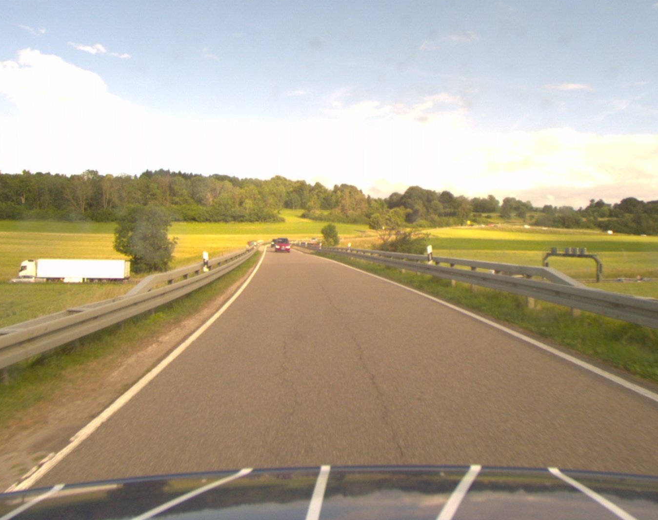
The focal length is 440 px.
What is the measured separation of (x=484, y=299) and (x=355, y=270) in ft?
44.4

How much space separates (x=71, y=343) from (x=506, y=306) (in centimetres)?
767

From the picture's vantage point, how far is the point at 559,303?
6.51m

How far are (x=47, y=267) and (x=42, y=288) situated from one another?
17.8 metres

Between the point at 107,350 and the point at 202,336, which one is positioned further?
the point at 202,336

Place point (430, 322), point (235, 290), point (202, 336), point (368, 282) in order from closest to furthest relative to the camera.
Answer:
1. point (202, 336)
2. point (430, 322)
3. point (235, 290)
4. point (368, 282)

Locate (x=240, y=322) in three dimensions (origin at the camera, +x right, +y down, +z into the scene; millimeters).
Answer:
(-1806, 1257, 9086)

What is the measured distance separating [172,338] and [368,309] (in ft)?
14.8

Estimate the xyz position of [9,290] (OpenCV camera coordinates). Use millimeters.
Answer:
(-38558, 3625, 53539)

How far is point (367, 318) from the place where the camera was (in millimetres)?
9246

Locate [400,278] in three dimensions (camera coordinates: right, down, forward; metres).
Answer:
(2.71, 0.69, 16.93)

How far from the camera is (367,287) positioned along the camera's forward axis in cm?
1499

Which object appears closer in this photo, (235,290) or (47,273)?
(235,290)

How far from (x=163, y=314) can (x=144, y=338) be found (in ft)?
6.53

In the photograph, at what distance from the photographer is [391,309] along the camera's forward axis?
34.0 feet

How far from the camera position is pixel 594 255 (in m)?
75.4

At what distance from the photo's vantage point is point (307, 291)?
13.7m

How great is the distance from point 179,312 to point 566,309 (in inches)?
298

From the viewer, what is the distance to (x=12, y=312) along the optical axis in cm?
3887

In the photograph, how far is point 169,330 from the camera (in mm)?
8403

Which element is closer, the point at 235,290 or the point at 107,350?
the point at 107,350

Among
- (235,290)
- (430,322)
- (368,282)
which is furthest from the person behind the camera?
(368,282)

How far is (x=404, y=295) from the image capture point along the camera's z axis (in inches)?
500
